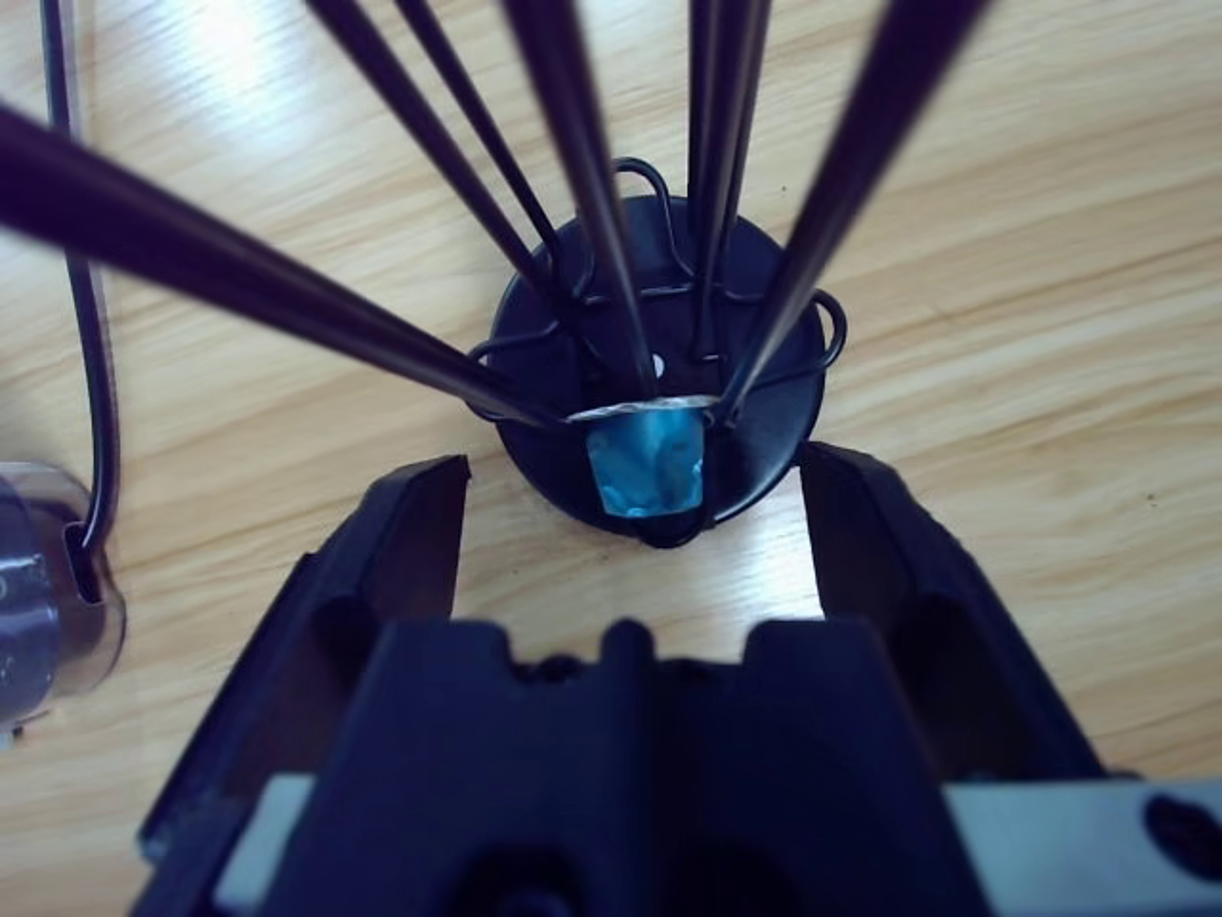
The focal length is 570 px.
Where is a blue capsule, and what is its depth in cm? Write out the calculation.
Location: (646, 467)
Edges: (590, 467), (703, 452)
Apparent span = sqrt((703 - 590)**2 + (467 - 452)**2) = 114 px
Real span ~ 2.6 cm
Distance = focal length * real span / apparent span = 570 * 2.6 / 114 = 13.0 cm
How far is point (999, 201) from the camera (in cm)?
18.0
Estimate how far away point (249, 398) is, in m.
0.206
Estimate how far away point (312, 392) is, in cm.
20.4
